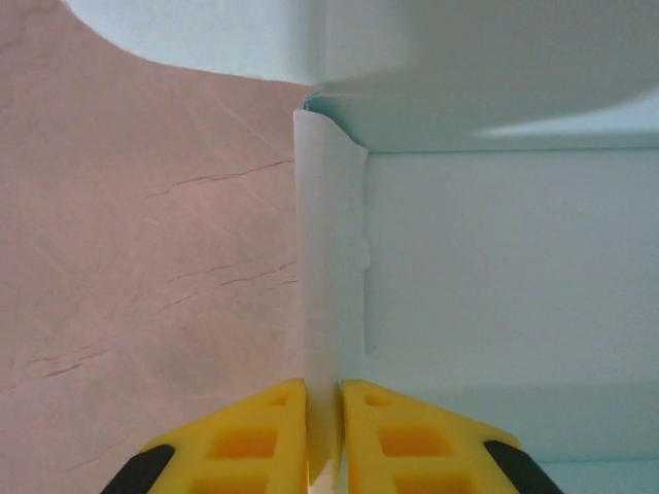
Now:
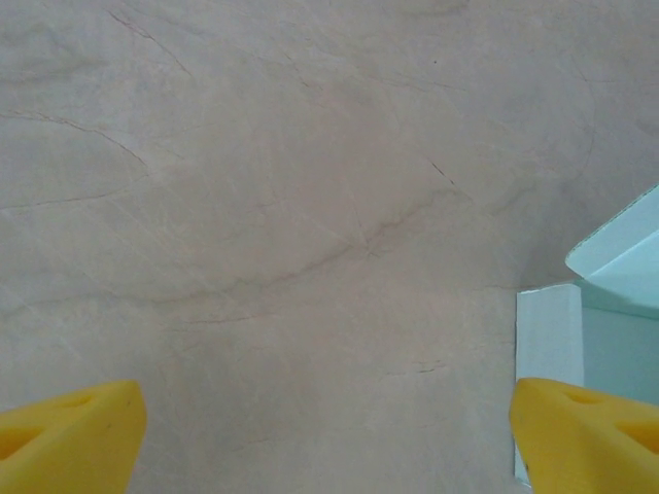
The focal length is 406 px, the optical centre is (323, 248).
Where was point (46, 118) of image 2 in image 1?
out of view
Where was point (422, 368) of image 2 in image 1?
[54, 369]
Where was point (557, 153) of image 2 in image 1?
out of view
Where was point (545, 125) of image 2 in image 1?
out of view
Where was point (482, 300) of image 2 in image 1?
[170, 212]
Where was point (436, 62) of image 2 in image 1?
out of view
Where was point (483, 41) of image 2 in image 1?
out of view
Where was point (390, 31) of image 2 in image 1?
out of view
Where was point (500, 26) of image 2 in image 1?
out of view
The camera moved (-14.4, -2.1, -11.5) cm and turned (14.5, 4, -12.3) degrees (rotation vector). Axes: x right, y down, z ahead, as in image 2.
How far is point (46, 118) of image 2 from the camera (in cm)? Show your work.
Match in image 1: out of view, so can't triangulate
Estimated depth: about 18.7 cm
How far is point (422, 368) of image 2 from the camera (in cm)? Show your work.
Match in image 1: (54, 369)
Lens distortion: small
With the camera's turn undone = (54, 369) rotated by (-14.5, -4, 12.3) degrees = (-54, 426)
Disparity in x = -54 - 422 = -476 px
Pixels from centre = -54 - 323 = -377 px
Depth = (focal length * move right - pixels from centre * move ahead) / disparity = (406 * (-14.4) - (-377) * (-11.5)) / (-476) = (-5846.4 - 4335.5) / (-476) = -10181.9 / (-476) = 21.4 cm
